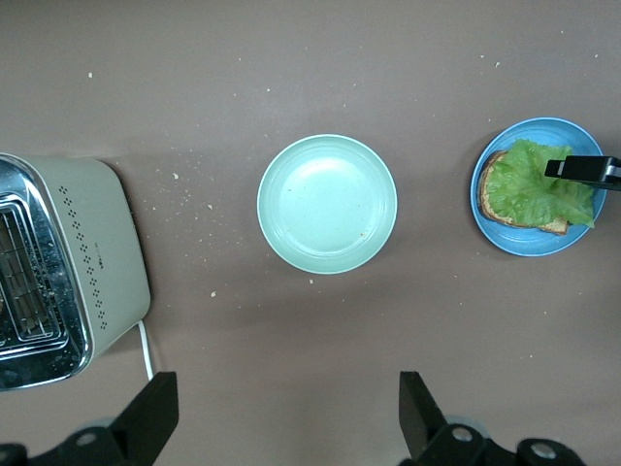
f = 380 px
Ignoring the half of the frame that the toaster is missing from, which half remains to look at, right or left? left
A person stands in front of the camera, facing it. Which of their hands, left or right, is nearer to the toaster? right
